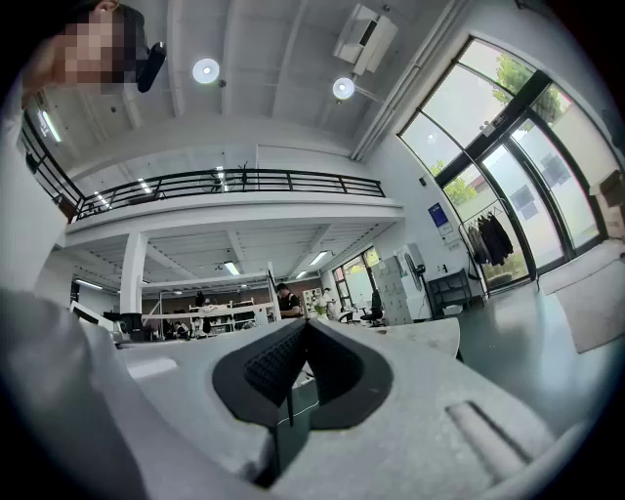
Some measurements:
For this image, determine the depth of the spot at (233, 159). (Unit: centimeters) Number only.
Answer:
417
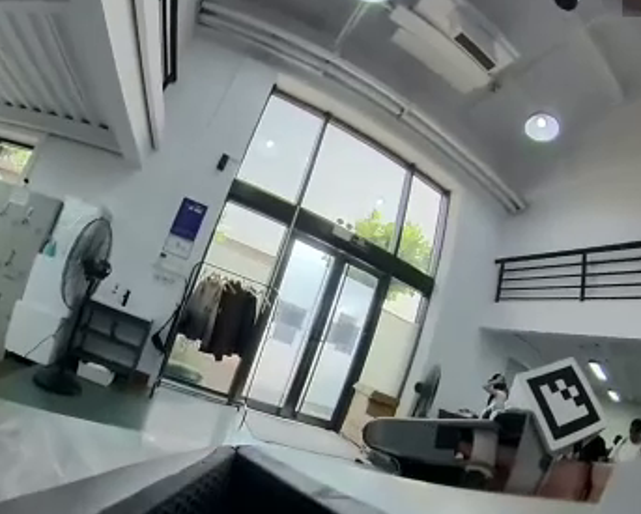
For this image, determine the depth of the spot at (133, 152). (Unit: centimeters) Number only.
Answer:
261
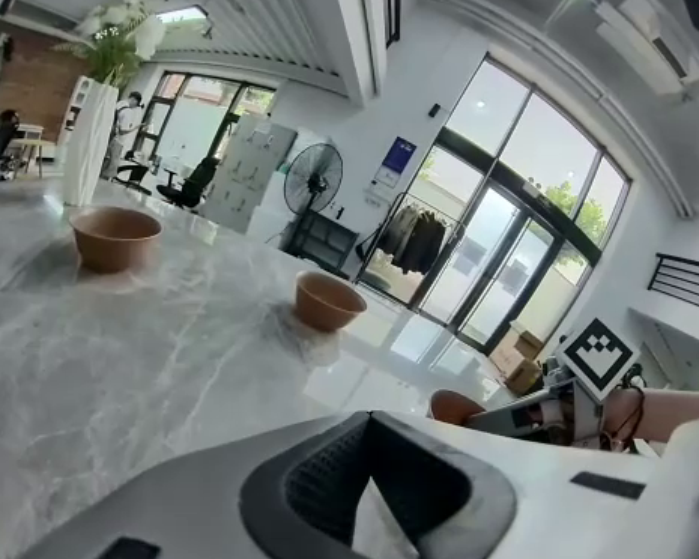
For this image, determine the depth of the spot at (373, 166). (Unit: centimeters) Number only.
Answer:
304
